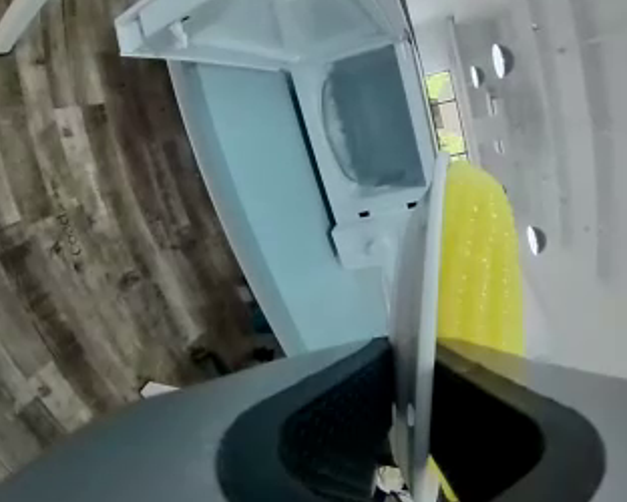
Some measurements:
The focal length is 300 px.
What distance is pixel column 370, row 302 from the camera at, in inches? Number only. 30.5
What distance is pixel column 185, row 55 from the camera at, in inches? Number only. 11.3
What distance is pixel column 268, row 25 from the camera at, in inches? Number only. 10.7
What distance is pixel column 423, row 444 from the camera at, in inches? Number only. 3.5
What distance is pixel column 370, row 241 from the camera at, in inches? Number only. 23.2
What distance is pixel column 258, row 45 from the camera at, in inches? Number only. 13.1
